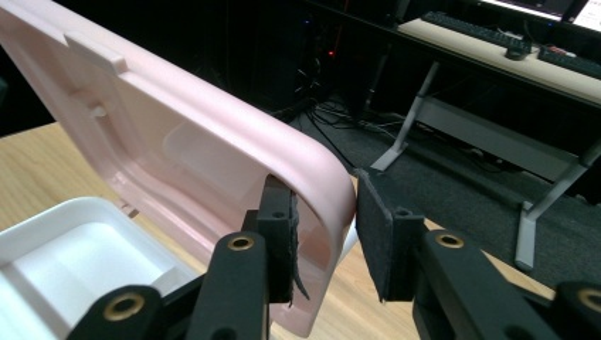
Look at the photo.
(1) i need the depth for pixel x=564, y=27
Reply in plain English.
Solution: The camera is separated from pixel x=564, y=27 by 117.6 centimetres.
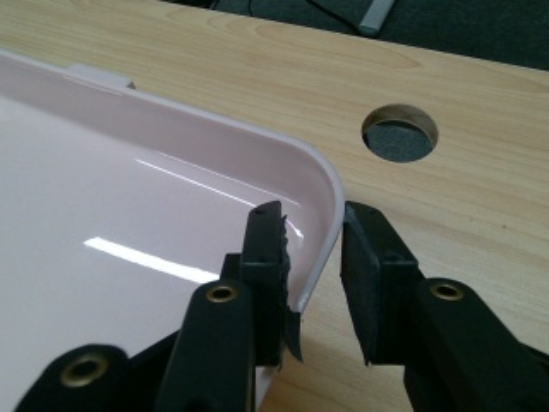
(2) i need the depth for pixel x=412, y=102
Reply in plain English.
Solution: The camera is separated from pixel x=412, y=102 by 25.8 centimetres.
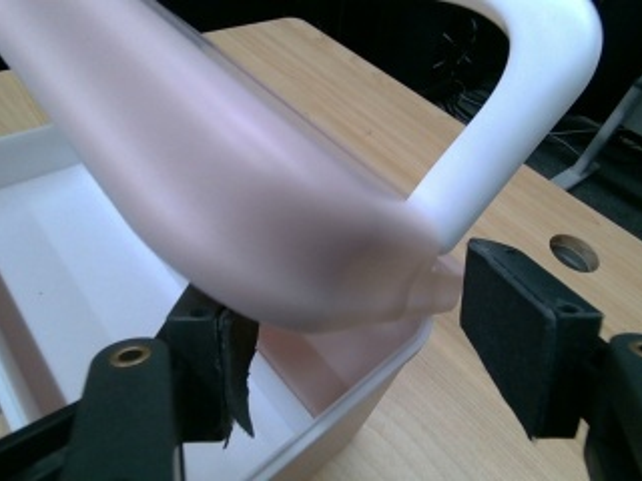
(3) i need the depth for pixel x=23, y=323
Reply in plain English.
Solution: The camera is separated from pixel x=23, y=323 by 19.3 centimetres.
